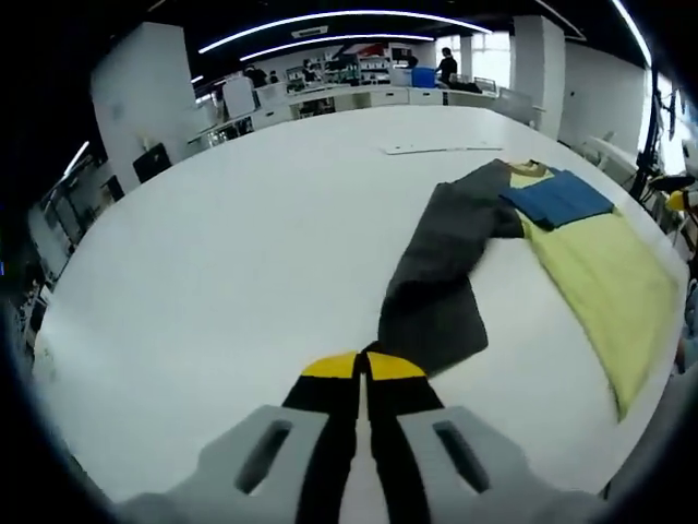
Prompt: From where this photo was taken, how far away is the surface at <370, 88>? Give it in centimeters. Number only.
Response: 185.6

Prompt: What depth would a depth sensor at the camera report for the surface at <297, 64>? Give it in centimeters. Number only.
Response: 390.1

Prompt: Next: the surface at <371, 119> or the surface at <417, 280>, which is closer to the camera?
Response: surface at <417, 280>

Prompt: how far apart the surface at <417, 280> and the surface at <193, 170>
Give it in centimeters. Number only.
Response: 79.4

Prompt: Tell me the distance between the surface at <371, 119> and the surface at <429, 163>. Give it in centimeters. Number only.
Response: 41.4

